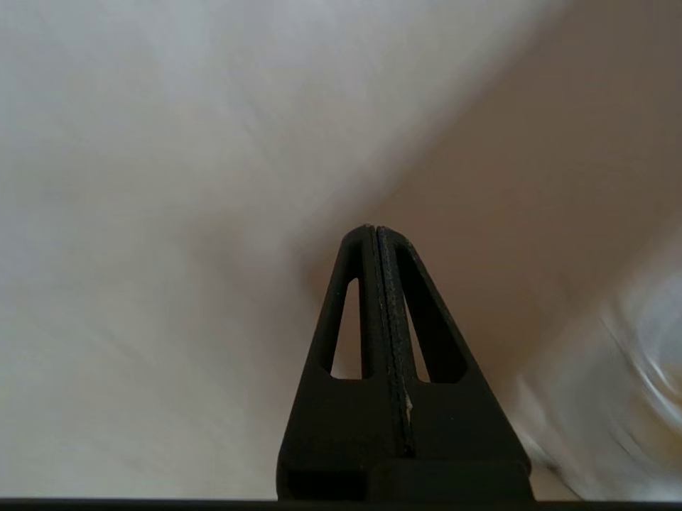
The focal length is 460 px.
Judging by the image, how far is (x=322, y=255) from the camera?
0.680 ft

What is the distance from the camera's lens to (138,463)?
22.5cm

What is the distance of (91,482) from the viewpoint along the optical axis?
223 millimetres

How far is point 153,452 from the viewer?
22.5 cm

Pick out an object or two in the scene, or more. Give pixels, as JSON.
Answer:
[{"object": "brown box wall", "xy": [554, 162]}]

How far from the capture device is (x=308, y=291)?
211 mm

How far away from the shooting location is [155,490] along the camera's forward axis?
9.20 inches

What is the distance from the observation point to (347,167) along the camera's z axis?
0.200 meters
